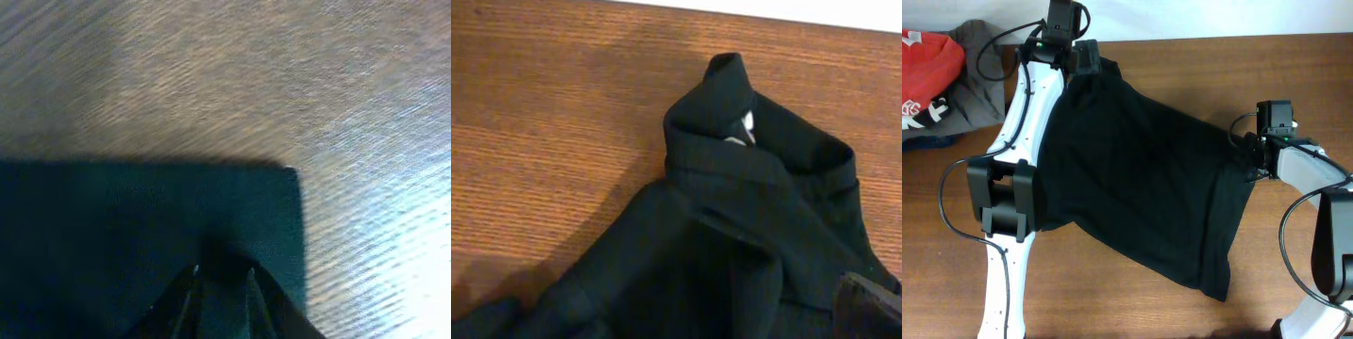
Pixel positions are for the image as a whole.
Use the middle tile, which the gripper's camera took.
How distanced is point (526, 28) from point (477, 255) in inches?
5.06

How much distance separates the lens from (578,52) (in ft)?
0.740

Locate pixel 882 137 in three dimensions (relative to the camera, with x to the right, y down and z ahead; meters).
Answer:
(0.114, -0.018, 0.237)

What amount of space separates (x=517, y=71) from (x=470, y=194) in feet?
0.235

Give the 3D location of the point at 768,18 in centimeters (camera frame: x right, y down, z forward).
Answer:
(5.4, -8.9, 24.2)

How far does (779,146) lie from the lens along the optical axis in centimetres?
21.9

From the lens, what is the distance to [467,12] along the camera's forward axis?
22.2 cm

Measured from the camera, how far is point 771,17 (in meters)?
0.243

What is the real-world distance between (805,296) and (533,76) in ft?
0.604

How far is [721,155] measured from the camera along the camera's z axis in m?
0.206

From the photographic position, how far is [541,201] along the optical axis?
0.210m

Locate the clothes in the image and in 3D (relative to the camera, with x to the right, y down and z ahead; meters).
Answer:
[739, 152], at (0.031, -0.009, 0.207)

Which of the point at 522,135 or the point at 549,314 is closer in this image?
the point at 549,314

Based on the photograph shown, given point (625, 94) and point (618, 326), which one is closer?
point (618, 326)

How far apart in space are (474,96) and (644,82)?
9.5cm

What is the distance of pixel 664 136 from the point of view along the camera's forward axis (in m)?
0.209

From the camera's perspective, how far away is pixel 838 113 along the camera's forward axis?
9.31 inches

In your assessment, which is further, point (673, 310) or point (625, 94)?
point (625, 94)
